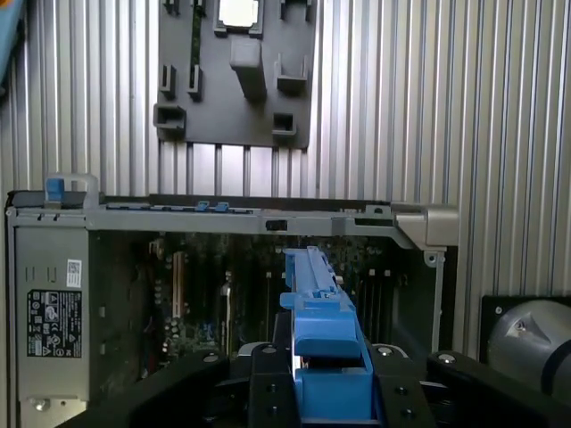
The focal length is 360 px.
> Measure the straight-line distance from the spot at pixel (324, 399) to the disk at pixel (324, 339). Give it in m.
Roughly 0.017 m in a straight line.
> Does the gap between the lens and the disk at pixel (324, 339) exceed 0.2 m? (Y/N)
N.
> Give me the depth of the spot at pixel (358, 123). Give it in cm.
That's 48.1 cm.
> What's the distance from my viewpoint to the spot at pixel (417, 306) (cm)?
The spot at pixel (417, 306) sits about 39.4 cm away.
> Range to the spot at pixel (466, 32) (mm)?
Roughly 482 mm from the viewpoint.
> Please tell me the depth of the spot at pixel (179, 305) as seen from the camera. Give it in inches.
About 18.3 in from the camera.
